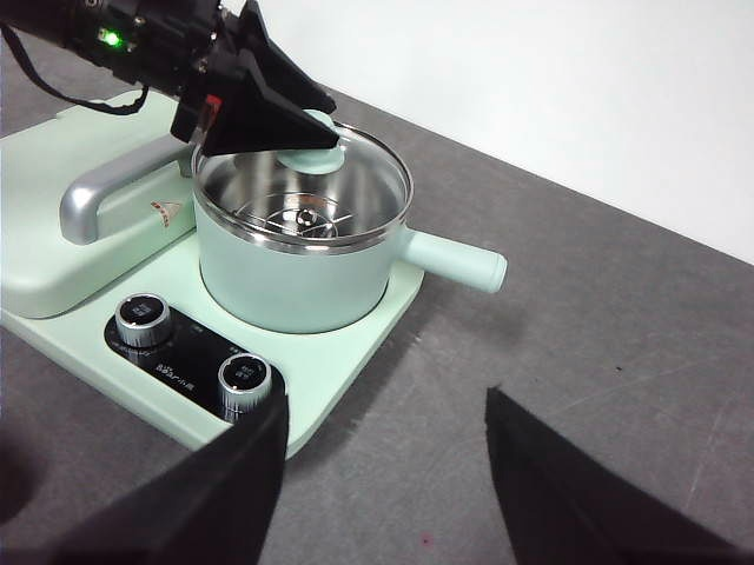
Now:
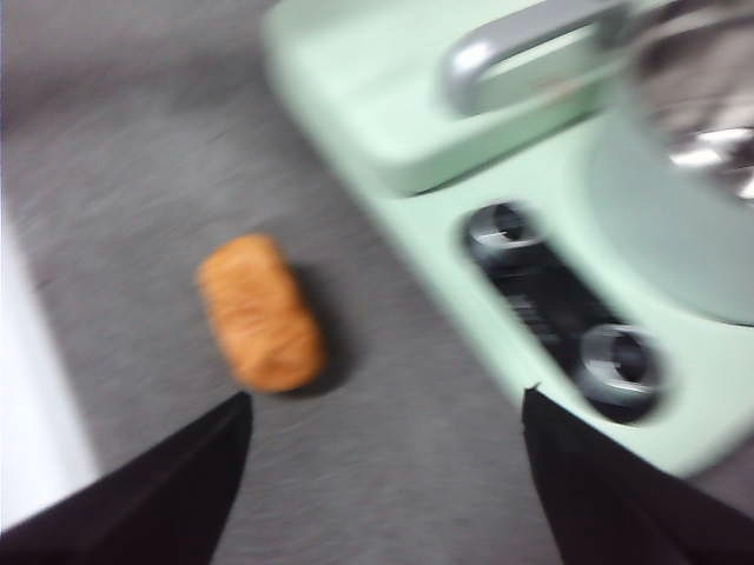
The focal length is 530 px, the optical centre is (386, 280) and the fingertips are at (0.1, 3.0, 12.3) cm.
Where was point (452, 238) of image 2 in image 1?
[107, 336]
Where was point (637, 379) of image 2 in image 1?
[257, 384]
